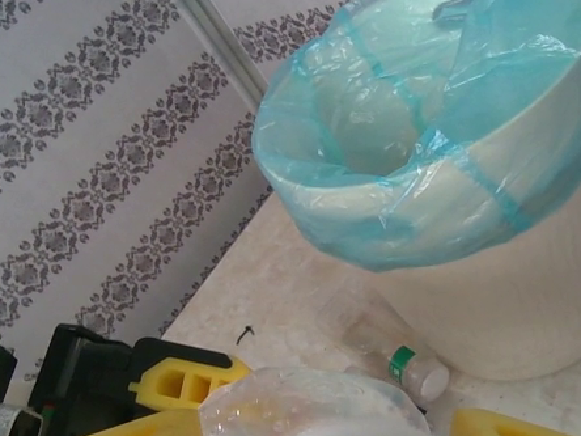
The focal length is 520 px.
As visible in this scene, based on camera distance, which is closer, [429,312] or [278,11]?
[429,312]

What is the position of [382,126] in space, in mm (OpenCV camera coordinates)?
(90, -89, 499)

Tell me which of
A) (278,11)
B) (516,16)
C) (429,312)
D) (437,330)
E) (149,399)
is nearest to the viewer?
(149,399)

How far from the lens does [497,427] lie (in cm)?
7.8

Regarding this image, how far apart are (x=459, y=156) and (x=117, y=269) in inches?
26.81

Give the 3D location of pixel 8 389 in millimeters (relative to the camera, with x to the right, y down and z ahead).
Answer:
(-90, 55, 166)

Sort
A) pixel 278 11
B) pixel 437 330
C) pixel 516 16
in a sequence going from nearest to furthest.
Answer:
pixel 516 16
pixel 437 330
pixel 278 11

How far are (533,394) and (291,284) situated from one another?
0.37 metres

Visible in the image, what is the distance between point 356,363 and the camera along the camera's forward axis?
581 mm

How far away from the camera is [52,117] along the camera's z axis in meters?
0.75

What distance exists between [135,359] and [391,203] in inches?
6.48

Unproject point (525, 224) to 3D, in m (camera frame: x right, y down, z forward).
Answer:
(0.148, 0.004, 0.315)

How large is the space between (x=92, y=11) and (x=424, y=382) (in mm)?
679

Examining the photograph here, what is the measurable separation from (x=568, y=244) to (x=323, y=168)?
7.07 inches

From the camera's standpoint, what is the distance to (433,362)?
48.8cm

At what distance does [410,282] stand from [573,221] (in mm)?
118

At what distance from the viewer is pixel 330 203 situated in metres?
0.32

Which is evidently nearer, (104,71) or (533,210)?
(533,210)

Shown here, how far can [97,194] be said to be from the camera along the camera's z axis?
80.3 centimetres

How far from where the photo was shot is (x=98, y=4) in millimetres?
772

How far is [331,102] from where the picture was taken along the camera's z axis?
48.6 centimetres

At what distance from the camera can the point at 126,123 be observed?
0.82 metres

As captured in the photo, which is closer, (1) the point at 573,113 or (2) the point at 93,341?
(2) the point at 93,341
